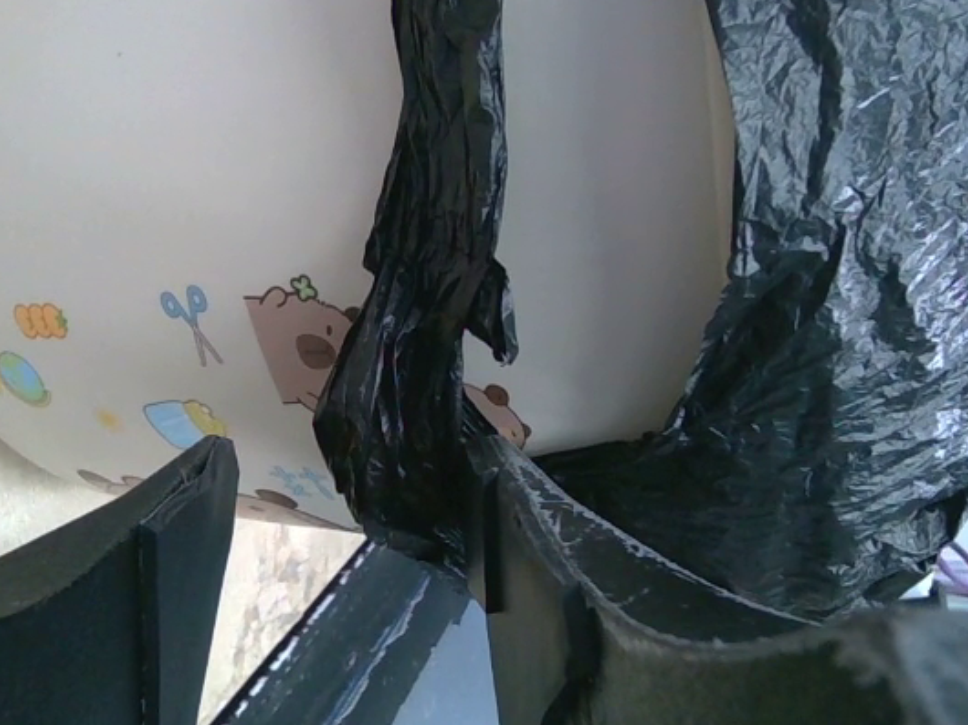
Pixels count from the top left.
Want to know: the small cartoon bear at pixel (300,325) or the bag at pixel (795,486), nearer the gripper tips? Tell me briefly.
Nearer: the small cartoon bear
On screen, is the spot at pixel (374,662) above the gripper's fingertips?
No
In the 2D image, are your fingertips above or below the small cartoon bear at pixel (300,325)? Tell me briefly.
The fingertips appear below the small cartoon bear at pixel (300,325) in the 2D image.
